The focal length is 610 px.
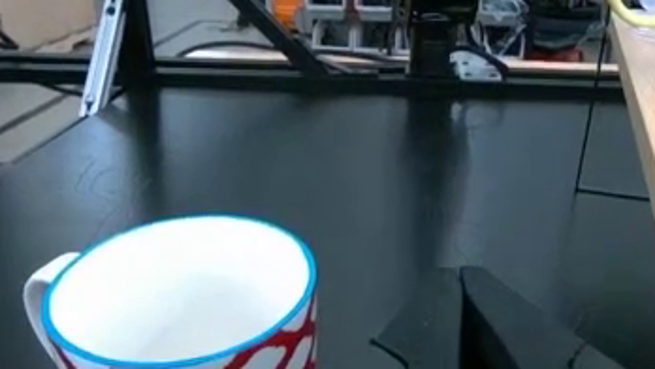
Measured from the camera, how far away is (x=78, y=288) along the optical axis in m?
0.209

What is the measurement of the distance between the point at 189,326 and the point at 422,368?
0.179 meters

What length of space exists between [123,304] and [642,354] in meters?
0.266

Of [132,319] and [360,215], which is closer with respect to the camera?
[132,319]

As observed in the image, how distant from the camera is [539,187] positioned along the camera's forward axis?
50.1 cm

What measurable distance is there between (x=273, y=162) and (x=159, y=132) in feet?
0.486

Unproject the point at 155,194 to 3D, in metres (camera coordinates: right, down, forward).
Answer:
(-0.138, 0.008, 0.512)

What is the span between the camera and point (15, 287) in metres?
0.401

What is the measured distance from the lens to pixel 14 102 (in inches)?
139.84

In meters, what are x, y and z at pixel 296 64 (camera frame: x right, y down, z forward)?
(-0.036, -0.149, 0.765)

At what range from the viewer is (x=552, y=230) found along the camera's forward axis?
436mm

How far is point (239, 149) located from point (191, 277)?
0.369 meters

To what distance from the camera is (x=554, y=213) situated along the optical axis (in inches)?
18.09

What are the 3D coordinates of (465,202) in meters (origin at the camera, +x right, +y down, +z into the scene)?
(0.113, 0.014, 0.481)

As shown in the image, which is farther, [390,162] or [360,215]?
[390,162]

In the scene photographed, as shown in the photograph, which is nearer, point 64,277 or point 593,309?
point 64,277

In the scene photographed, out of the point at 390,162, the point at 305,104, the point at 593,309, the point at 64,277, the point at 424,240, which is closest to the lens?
the point at 64,277

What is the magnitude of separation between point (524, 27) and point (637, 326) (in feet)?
7.874

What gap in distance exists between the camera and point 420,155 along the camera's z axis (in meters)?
0.570

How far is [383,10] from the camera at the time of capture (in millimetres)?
2508

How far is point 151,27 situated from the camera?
0.792 metres

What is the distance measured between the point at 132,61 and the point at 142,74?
2.0 centimetres

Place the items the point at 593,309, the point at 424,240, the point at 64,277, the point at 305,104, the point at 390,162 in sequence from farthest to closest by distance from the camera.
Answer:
the point at 305,104
the point at 390,162
the point at 424,240
the point at 593,309
the point at 64,277
